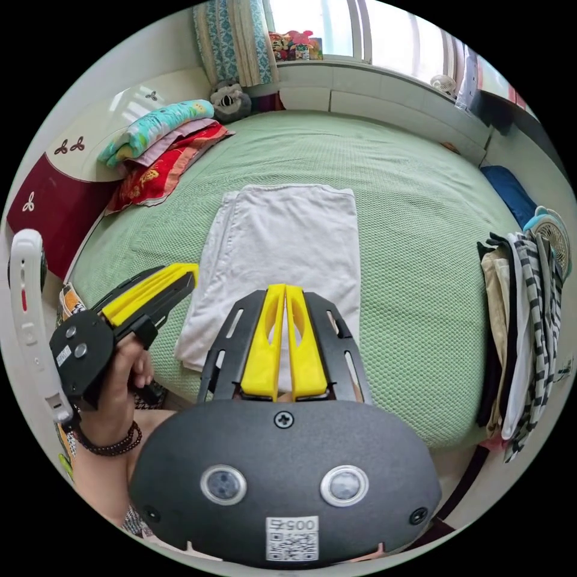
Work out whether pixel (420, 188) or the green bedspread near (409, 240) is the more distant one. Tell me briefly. Pixel (420, 188), by depth.
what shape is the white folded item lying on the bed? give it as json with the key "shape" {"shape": "rectangle"}
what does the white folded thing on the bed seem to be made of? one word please fabric
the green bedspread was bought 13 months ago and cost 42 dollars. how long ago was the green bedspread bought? the green bedspread was bought 13 months ago.
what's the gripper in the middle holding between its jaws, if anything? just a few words nothing, jaws look empty
